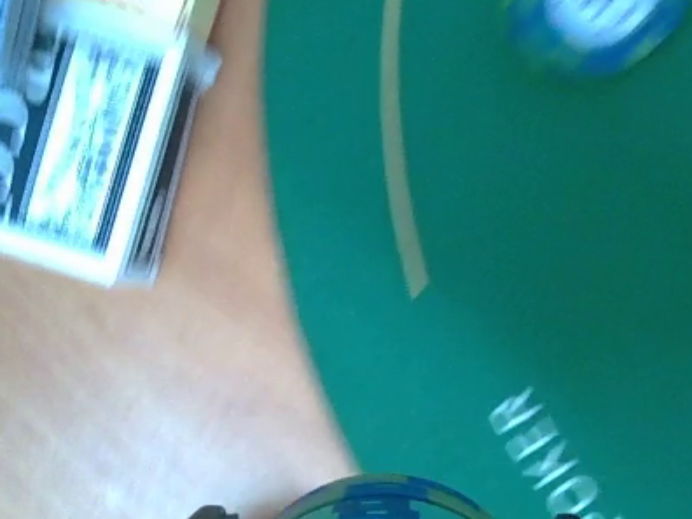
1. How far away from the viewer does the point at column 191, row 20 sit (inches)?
7.0 inches.
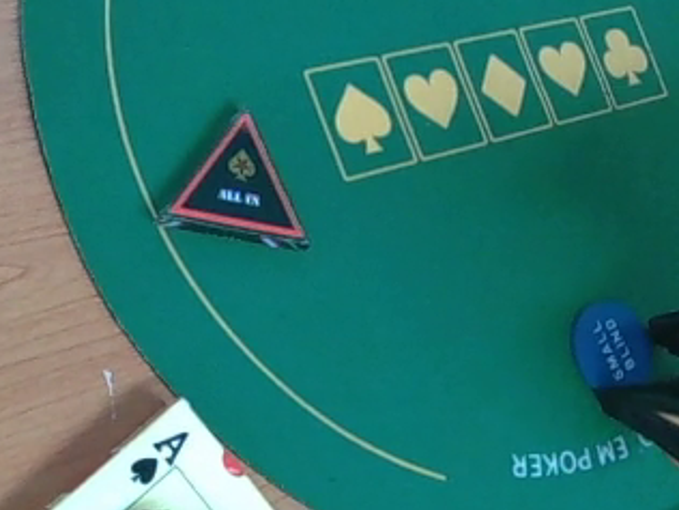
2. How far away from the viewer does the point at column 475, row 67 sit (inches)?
17.9 inches.
